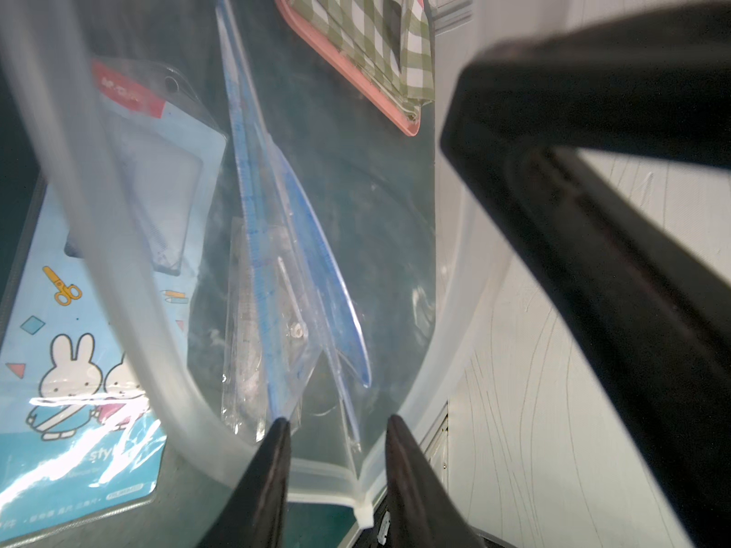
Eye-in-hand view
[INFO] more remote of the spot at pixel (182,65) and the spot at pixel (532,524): the spot at pixel (532,524)
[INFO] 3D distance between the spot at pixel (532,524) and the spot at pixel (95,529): 775 millimeters
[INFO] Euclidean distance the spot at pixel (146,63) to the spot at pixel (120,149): 51 millimeters
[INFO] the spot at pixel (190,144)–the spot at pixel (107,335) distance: 115 millimeters
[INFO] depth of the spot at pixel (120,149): 150 millimeters
